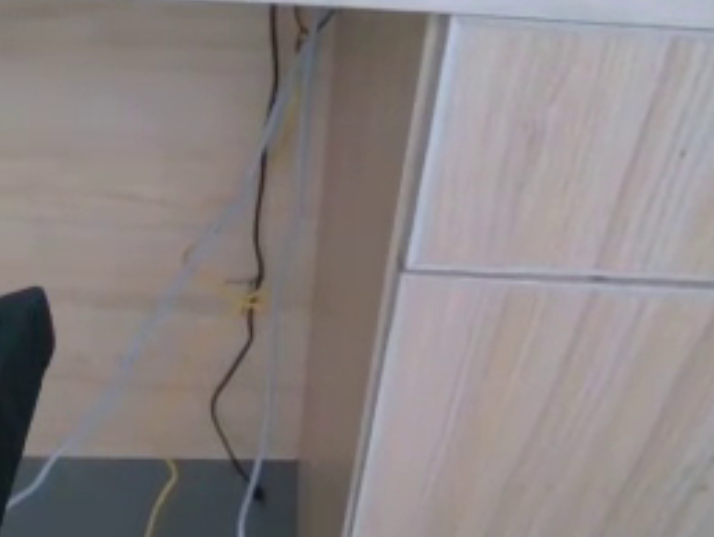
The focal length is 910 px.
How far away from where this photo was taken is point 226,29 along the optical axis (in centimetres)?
89.3

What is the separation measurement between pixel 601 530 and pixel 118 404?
2.580 ft

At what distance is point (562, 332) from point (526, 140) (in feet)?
0.40

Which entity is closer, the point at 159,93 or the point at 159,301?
the point at 159,93

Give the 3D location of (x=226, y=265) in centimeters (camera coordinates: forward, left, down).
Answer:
(108.2, 14.9, 0.0)

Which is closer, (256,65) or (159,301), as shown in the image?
(256,65)

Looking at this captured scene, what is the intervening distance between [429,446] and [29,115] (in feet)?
1.97

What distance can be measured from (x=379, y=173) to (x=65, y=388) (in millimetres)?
838

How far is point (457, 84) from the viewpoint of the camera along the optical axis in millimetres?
390

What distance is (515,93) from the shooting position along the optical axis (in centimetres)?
39.3

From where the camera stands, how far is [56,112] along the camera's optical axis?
94.7 centimetres

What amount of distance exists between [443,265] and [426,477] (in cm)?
17.1

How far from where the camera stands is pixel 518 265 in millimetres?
457

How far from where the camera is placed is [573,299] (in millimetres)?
473

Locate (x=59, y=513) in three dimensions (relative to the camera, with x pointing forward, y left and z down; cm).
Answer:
(123.5, 39.8, 32.9)

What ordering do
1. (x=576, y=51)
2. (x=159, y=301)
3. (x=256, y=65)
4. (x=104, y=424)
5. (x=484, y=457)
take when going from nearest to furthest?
1. (x=576, y=51)
2. (x=484, y=457)
3. (x=256, y=65)
4. (x=159, y=301)
5. (x=104, y=424)

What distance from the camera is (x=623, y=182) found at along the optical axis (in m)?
0.43

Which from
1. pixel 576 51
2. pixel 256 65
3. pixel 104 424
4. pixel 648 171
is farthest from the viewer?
pixel 104 424

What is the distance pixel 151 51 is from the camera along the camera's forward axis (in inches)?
35.71

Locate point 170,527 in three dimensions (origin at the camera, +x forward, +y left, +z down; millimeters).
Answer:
(1230, 247, 346)

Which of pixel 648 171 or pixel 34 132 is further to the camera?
pixel 34 132

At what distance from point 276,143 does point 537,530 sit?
0.51 metres

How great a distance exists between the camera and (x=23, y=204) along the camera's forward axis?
1.02 meters
